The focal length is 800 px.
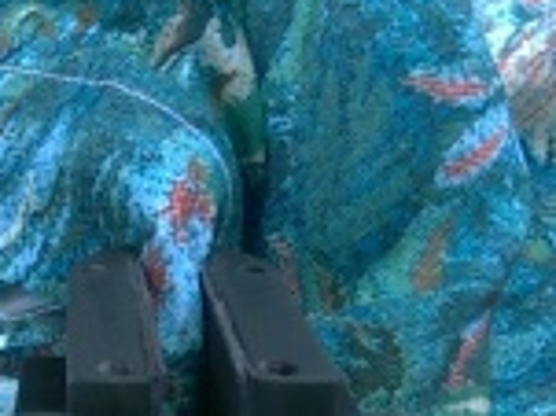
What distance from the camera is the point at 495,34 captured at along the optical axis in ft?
0.569

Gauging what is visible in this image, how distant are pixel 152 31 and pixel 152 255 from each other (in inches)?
2.51

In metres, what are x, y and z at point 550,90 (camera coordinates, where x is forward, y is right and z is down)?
(0.186, 0.055, -0.024)

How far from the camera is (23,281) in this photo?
122mm

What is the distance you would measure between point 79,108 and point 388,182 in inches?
2.01

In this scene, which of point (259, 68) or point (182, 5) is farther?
point (182, 5)

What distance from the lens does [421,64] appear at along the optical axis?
0.415ft

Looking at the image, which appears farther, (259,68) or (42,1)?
(42,1)

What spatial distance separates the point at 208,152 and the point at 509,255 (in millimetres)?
51

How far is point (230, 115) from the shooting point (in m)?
0.136

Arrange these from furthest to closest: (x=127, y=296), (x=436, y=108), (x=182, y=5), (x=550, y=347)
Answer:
(x=550, y=347), (x=182, y=5), (x=436, y=108), (x=127, y=296)

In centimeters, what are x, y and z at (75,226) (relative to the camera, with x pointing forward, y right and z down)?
(11.9, -3.1, 0.3)

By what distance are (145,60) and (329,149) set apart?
1.49 inches

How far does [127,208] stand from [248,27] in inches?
1.63

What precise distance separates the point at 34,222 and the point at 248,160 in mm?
37

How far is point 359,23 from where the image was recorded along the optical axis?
127 millimetres

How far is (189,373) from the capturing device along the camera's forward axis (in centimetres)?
9.5

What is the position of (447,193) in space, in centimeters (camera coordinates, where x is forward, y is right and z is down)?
(13.0, 2.4, -0.2)

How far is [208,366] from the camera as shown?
9.2 cm

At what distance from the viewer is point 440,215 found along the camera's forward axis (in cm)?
13.1

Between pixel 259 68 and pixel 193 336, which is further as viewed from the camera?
pixel 259 68

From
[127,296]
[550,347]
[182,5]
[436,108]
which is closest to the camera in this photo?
[127,296]

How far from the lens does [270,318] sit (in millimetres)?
89
